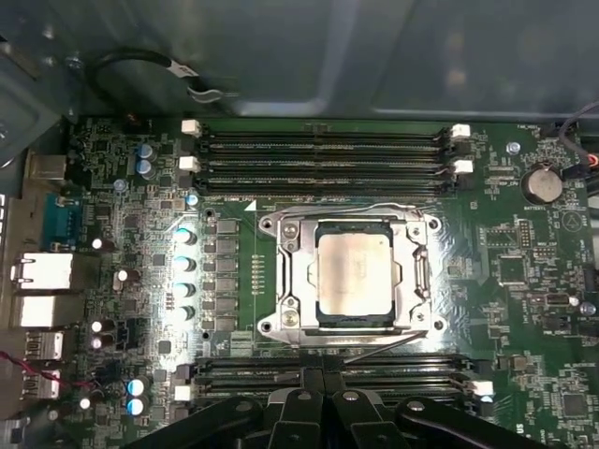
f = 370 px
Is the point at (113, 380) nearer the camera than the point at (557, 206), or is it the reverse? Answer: The point at (113, 380).
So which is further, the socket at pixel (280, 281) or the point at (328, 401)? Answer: The socket at pixel (280, 281).
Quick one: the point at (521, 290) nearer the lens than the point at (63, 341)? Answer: No.
